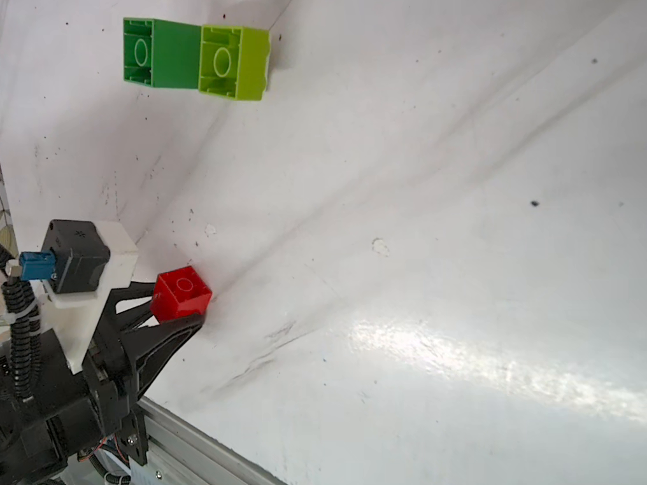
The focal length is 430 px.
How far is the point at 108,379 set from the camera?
248 millimetres

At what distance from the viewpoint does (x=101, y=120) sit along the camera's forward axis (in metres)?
0.383

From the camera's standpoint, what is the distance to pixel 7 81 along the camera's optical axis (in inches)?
20.00

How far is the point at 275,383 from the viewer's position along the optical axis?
30.2 centimetres

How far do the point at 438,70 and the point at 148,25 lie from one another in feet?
0.490

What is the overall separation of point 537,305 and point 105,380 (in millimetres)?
233

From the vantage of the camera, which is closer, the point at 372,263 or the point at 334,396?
the point at 372,263

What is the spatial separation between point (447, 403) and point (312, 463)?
11.5cm

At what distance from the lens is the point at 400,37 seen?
214mm

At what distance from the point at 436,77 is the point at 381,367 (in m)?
0.138

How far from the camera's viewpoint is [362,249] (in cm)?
24.3

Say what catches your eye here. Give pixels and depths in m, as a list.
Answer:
- lime green brick (237,60): 0.223 m

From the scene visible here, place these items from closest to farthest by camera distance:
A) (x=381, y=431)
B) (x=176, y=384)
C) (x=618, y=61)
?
(x=618, y=61)
(x=381, y=431)
(x=176, y=384)

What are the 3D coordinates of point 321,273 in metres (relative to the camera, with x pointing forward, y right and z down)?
(0.261, -0.004, 0.018)

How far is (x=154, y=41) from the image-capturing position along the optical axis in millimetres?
223

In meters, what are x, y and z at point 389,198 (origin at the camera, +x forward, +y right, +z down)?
(0.230, 0.030, -0.020)

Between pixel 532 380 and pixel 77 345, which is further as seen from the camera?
pixel 77 345

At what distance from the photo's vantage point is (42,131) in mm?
471
